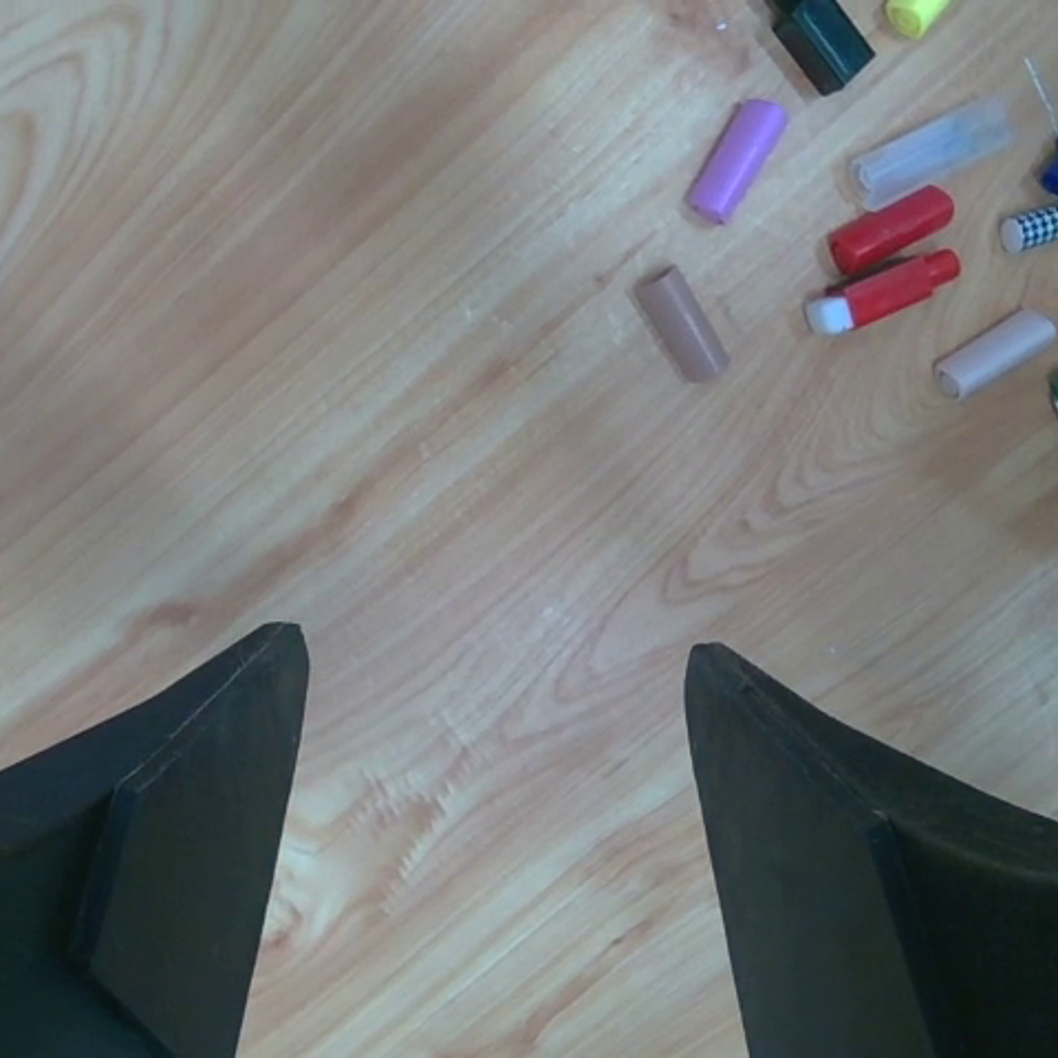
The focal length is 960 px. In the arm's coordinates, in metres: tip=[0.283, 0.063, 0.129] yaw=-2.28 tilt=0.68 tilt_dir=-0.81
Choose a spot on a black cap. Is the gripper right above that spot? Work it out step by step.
Black cap: pixel (845, 49)
Where the gripper would land: (462, 519)
Offset right in the picture ≈ 0.094 m
Offset up in the picture ≈ 0.123 m
Picture right, in the arm's axes = (cos(yaw), sin(yaw)) = (cos(-2.28), sin(-2.28)) = (-0.651, -0.759)
Picture up, in the arm's axes = (-sin(yaw), cos(yaw)) = (0.759, -0.651)
Move = offset right × picture right + offset up × picture up = 0.094 × (-0.651, -0.759) + 0.123 × (0.759, -0.651) = (0.032, -0.151) m
New position = tip + move = (0.283, 0.063) + (0.032, -0.151) = (0.315, -0.088) m
Distance to move = √(0.032² + (-0.151)²) = 0.154 m
Lined up (within 0.02 m)? 0.154 ≥ 0.02, so no
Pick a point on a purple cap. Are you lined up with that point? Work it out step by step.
Purple cap: pixel (761, 120)
Where the gripper would land: (462, 519)
Offset right in the picture ≈ 0.074 m
Offset up in the picture ≈ 0.106 m
Picture right, in the arm's axes = (cos(yaw), sin(yaw)) = (cos(-2.28), sin(-2.28)) = (-0.651, -0.759)
Picture up, in the arm's axes = (-sin(yaw), cos(yaw)) = (0.759, -0.651)
Move = offset right × picture right + offset up × picture up = 0.074 × (-0.651, -0.759) + 0.106 × (0.759, -0.651) = (0.032, -0.125) m
New position = tip + move = (0.283, 0.063) + (0.032, -0.125) = (0.315, -0.062) m
Distance to move = √(0.032² + (-0.125)²) = 0.129 m
Lined up (within 0.02 m)? 0.129 ≥ 0.02, so no
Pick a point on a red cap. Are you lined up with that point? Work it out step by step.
Red cap: pixel (895, 225)
Where the gripper would land: (462, 519)
Offset right in the picture ≈ 0.113 m
Offset up in the picture ≈ 0.081 m
Picture right, in the arm's axes = (cos(yaw), sin(yaw)) = (cos(-2.28), sin(-2.28)) = (-0.651, -0.759)
Picture up, in the arm's axes = (-sin(yaw), cos(yaw)) = (0.759, -0.651)
Move = offset right × picture right + offset up × picture up = 0.113 × (-0.651, -0.759) + 0.081 × (0.759, -0.651) = (-0.012, -0.138) m
New position = tip + move = (0.283, 0.063) + (-0.012, -0.138) = (0.271, -0.075) m
Distance to move = √((-0.012)² + (-0.138)²) = 0.139 m
Lined up (within 0.02 m)? 0.139 ≥ 0.02, so no
